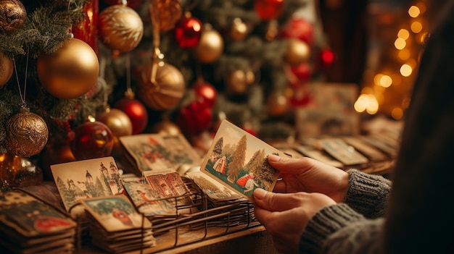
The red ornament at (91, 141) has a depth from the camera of one hundred eleven centimetres.
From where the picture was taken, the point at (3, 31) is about ninety-eight centimetres away.
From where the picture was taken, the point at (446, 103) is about seventy-six centimetres away.
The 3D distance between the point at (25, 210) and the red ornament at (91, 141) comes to twenty-two centimetres.
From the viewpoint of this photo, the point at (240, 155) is one hundred five centimetres away.
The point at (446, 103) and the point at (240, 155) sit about thirty-six centimetres from each other.
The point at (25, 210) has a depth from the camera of ninety-one centimetres.
